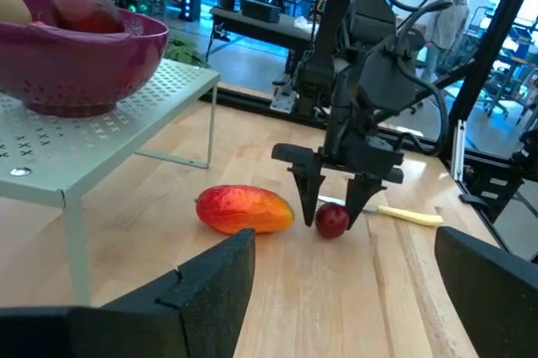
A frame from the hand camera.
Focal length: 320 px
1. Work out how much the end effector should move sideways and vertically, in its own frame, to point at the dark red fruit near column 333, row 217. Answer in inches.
In the tool frame, pointing the fingers straight at the dark red fruit near column 333, row 217 calls for a shift of 0.5 in right and 5.1 in down.
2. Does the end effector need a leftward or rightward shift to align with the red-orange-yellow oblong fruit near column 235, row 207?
With respect to the fingers, the red-orange-yellow oblong fruit near column 235, row 207 is located on the left.
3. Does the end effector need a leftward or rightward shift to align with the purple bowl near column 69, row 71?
With respect to the fingers, the purple bowl near column 69, row 71 is located on the left.
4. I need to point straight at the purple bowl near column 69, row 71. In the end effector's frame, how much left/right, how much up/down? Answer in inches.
Aligning the claw with the purple bowl near column 69, row 71 in the tool frame takes 6.6 in left and 2.1 in up.
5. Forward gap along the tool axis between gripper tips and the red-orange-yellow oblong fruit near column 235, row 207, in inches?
For the fingertips to be even with the red-orange-yellow oblong fruit near column 235, row 207, the arm must advance 9.7 in.
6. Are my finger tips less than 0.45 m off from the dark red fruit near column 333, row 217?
Yes
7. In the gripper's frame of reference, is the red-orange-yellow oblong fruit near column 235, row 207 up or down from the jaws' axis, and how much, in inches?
The TCP, moving up or down in the gripper's own frame to center on the red-orange-yellow oblong fruit near column 235, row 207, needs to go 4.0 in down.
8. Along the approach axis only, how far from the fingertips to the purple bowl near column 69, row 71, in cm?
Ignoring sideways offset, the purple bowl near column 69, row 71 is ahead of the fingertips along the gripper's axis by 12.1 cm.
